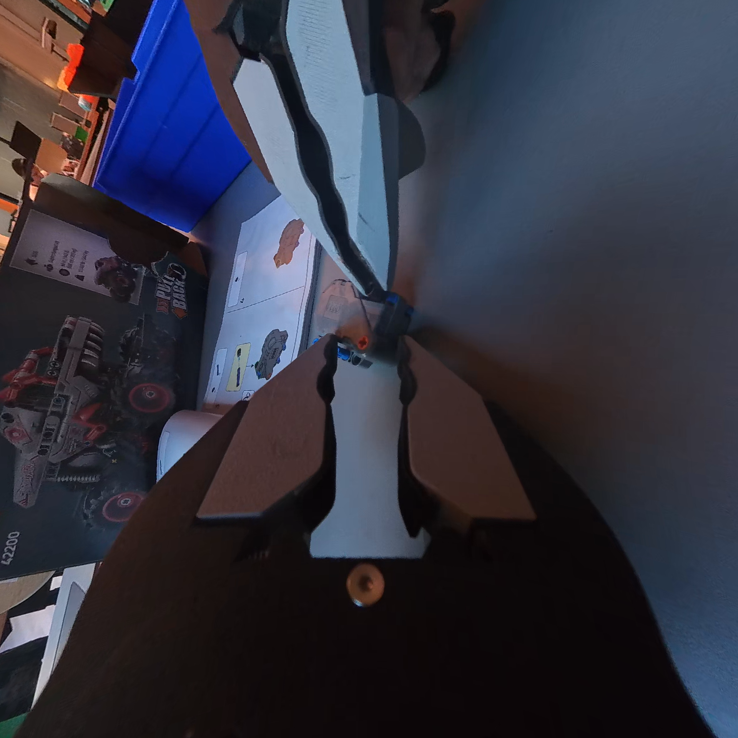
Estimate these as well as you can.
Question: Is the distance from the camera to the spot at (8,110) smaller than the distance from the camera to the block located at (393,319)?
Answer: Nope

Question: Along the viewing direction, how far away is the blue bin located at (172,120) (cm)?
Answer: ~28.8 centimeters

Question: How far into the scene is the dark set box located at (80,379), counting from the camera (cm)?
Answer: ~23.3 centimeters

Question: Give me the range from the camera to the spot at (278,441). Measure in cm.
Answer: ~8.0 centimeters

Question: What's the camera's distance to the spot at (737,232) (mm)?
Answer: ~89 millimeters

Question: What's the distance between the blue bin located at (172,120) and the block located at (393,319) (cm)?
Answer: ~31.9 centimeters

